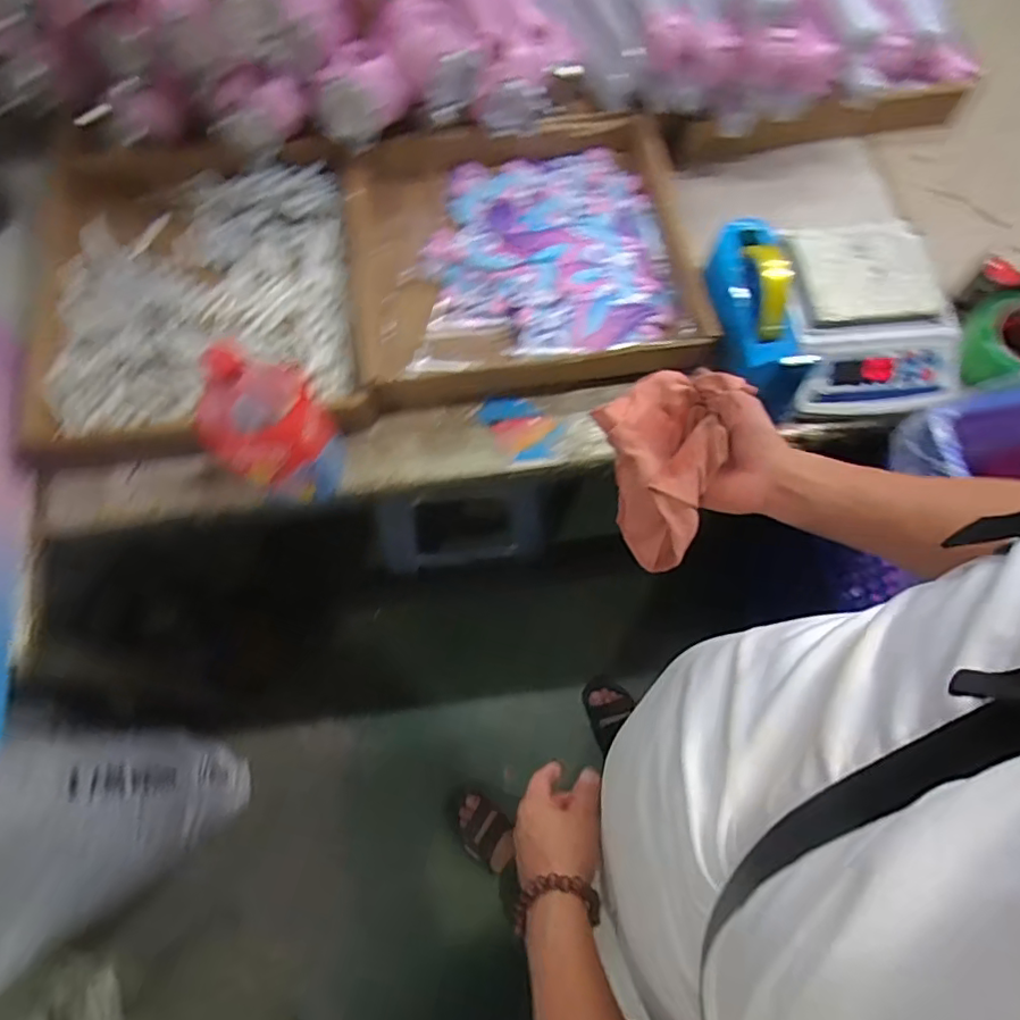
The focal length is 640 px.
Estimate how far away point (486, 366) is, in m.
0.73
